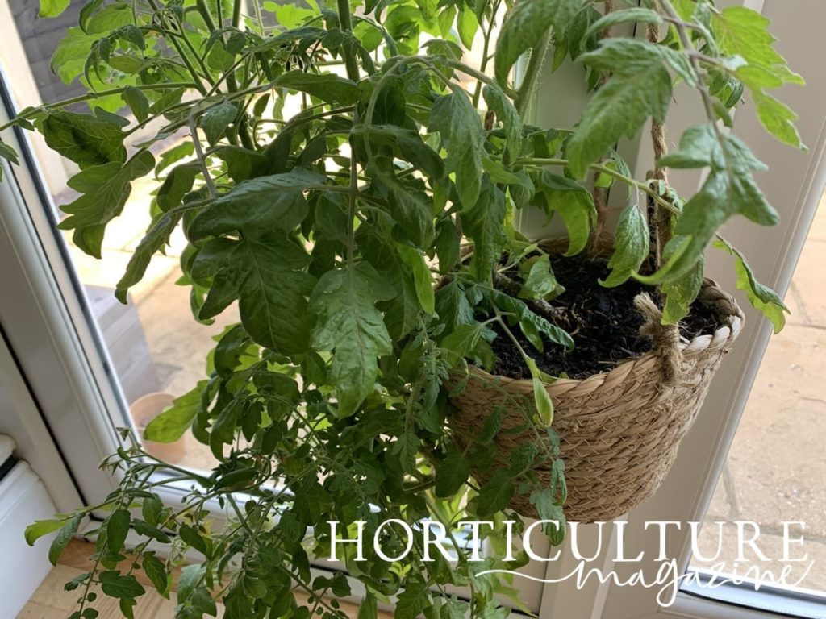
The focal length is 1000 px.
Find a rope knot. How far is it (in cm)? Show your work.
Position in the image: (661, 338)
Edges: (642, 293), (678, 382)
Apparent span = √((678 − 642)² + (382 − 293)²) = 96 px
Actual span ≈ 7.9 cm
Depth = focal length × actual span ÷ apparent span = 1000 × 7.9 ÷ 96 = 82.3 cm
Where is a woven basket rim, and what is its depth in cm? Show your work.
Position in the image: (648, 356)
Edges: (477, 376), (743, 321)
Apparent span = √((743 − 477)² + (376 − 321)²) = 272 px
Actual span ≈ 22.5 cm
Depth = focal length × actual span ÷ apparent span = 1000 × 22.5 ÷ 272 = 82.7 cm
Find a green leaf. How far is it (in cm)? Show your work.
Position in the image: (351, 330)
Edges: (349, 267), (354, 411)
Apparent span = √((354 − 349)² + (411 − 267)²) = 144 px
Actual span ≈ 9.2 cm
Depth = focal length × actual span ÷ apparent span = 1000 × 9.2 ÷ 144 = 63.9 cm
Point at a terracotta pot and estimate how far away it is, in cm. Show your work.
Position in the image: (147, 415)
Edges: (142, 396), (173, 463)
Apparent span = √((173 − 142)² + (463 − 396)²) = 74 px
Actual span ≈ 11.8 cm
Depth = focal length × actual span ÷ apparent span = 1000 × 11.8 ÷ 74 = 159.5 cm
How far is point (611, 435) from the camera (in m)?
0.849
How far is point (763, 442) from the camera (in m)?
1.347
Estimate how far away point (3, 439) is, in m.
1.427
